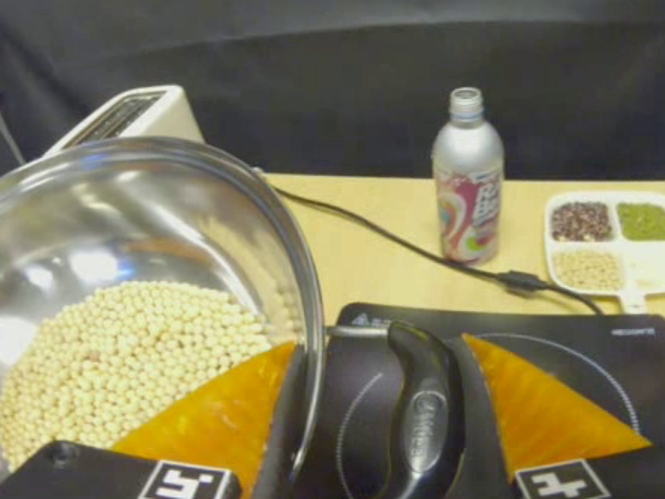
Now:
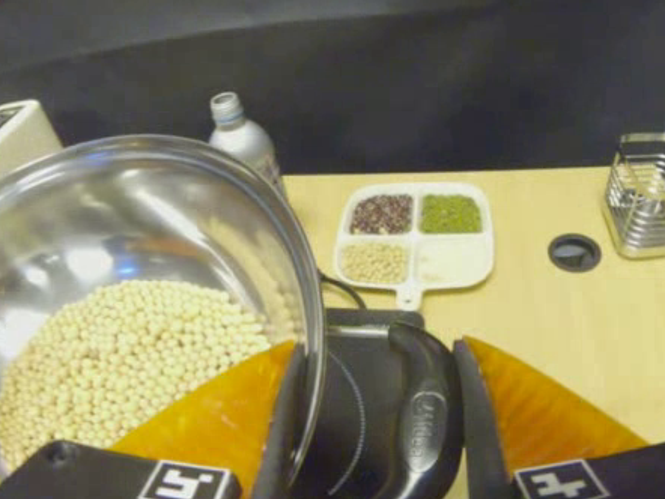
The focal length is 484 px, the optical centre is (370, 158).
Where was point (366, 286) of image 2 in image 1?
[589, 293]
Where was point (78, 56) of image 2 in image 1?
[221, 42]
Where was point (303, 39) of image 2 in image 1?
[484, 40]
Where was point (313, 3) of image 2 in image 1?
[499, 3]
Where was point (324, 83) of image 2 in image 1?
[500, 86]
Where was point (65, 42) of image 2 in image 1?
[205, 27]
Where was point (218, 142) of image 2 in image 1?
[453, 140]
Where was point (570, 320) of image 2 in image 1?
out of view
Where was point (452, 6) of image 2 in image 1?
[635, 17]
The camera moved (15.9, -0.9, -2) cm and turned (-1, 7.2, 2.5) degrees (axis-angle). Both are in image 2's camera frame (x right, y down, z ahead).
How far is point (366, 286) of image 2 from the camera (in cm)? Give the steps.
In image 1: (589, 293)
Lens distortion: too large to triangulate
Depth ~ 44.0 cm
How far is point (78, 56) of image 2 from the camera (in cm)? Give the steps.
In image 1: (221, 42)
Lens distortion: too large to triangulate
Depth ~ 68.2 cm
